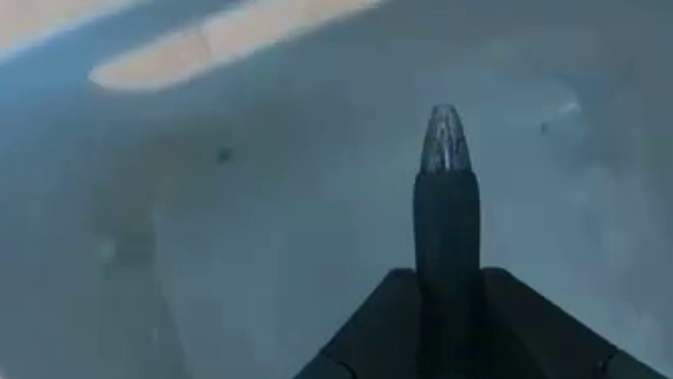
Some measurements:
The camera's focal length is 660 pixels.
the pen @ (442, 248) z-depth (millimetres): 103
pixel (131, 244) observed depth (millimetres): 177
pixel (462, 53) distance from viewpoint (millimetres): 161
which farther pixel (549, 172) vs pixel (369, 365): pixel (549, 172)
